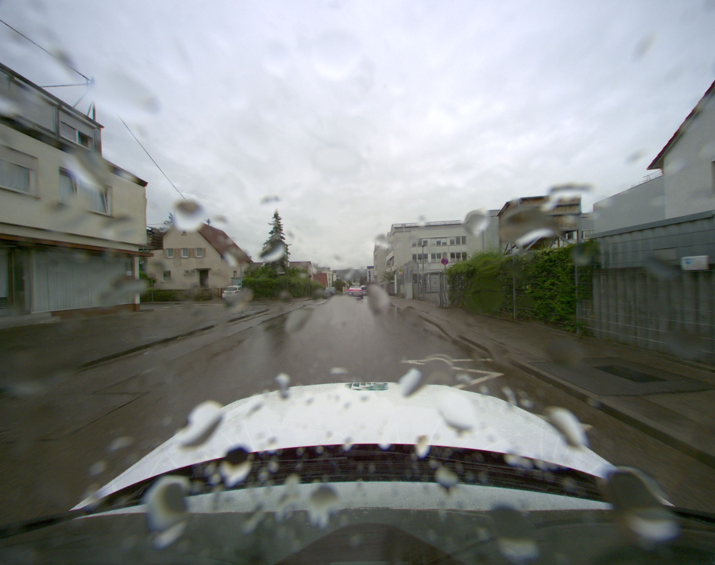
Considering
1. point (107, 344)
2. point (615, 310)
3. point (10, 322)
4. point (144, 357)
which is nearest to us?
point (615, 310)

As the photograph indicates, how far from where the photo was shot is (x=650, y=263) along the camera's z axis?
16.2 feet

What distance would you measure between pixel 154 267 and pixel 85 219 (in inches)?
962

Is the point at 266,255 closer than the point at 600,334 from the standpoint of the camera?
No

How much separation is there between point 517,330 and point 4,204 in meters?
16.2

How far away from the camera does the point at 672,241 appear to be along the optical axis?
4638 millimetres

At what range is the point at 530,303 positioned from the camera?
8.00 meters

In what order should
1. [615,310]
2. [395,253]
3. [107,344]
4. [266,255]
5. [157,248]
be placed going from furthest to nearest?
[395,253]
[266,255]
[157,248]
[107,344]
[615,310]

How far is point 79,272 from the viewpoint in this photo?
11.3 meters

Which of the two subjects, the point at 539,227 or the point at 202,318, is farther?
the point at 202,318

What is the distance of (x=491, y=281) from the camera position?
10495 millimetres

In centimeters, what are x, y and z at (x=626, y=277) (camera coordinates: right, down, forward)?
(521, -6, 529)

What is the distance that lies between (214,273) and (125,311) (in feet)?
65.3

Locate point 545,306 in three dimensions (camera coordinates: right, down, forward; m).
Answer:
(5.09, 0.70, 7.42)

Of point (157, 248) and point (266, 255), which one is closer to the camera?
point (157, 248)

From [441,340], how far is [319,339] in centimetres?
334

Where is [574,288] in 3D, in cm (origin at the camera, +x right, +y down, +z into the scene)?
(515, 20, 651)

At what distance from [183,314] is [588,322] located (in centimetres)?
1627

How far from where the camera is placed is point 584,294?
243 inches

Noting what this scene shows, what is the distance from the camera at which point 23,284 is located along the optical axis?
9.59 meters

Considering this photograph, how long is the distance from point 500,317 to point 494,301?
31.9 inches

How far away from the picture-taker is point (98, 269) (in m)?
12.2

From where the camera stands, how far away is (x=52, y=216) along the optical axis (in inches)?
388
